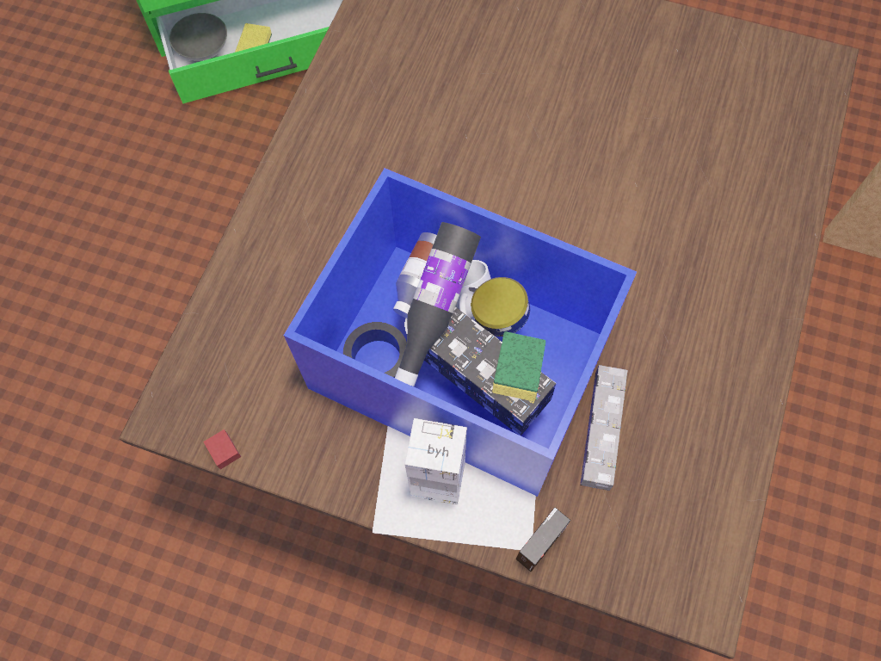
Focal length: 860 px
Tell me which of pixel 132,610 and the bottle at 436,295 sits nearer to the lens. Answer in a sentence.
Of pixel 132,610 and the bottle at 436,295, the lower depth value goes to the bottle at 436,295.
Tell me how far into the scene the box at 604,428 sits, measured from the camera. Roughly is fine. Answer in a sentence.
The image puts the box at 604,428 at a depth of 132 centimetres.
Distance between the can at 501,305 and the bottle at 436,295 please
Roughly is fine. Answer in a sentence.
The actual distance between the can at 501,305 and the bottle at 436,295 is close to 11 centimetres.
The can at 501,305 is how far from the camera? Roughly is fine. Answer in a sentence.
The distance from the camera to the can at 501,305 is 126 centimetres.
How far away from the viewer does pixel 253,522 sit? Roughly is fine. Answer in a sentence.
The distance between the lens and pixel 253,522 is 190 centimetres.
In terms of depth, which comes first from the camera: pixel 274,107 or pixel 333,264? Answer in a sentence.
Of pixel 274,107 and pixel 333,264, nearest the camera position is pixel 333,264.
Need depth of pixel 351,219 from the camera. Roughly is fine. Answer in a sentence.
Pixel 351,219 appears at a camera distance of 151 centimetres.
what's the real distance pixel 351,219 to the box at 604,428
Roughly is fine. Answer in a sentence.
The actual distance between pixel 351,219 and the box at 604,428 is close to 56 centimetres.
